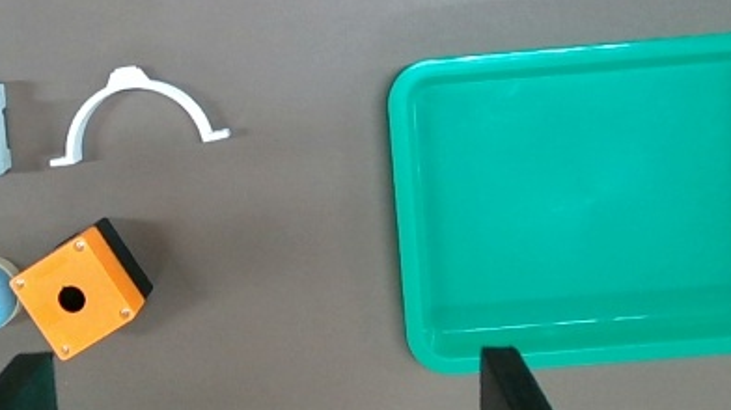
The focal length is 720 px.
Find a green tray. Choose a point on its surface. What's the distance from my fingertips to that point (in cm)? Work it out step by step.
Where the fingertips would meet: at (268, 362), depth ≈ 16.4 cm
Green tray: at (603, 198), depth ≈ 60.9 cm
Ahead = object depth - fingertip depth = 60.9 - 16.4 = 44.5 cm
Right of the fingertips ≈ 25.4 cm
Down from the fingertips ≈ 2.4 cm
Straight-line distance = √(ahead² + right² + down²) = √(44.5² + 25.4² + 2.4²) = 51.3 cm
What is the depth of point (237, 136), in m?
0.614
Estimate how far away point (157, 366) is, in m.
0.635
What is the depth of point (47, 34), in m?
0.611
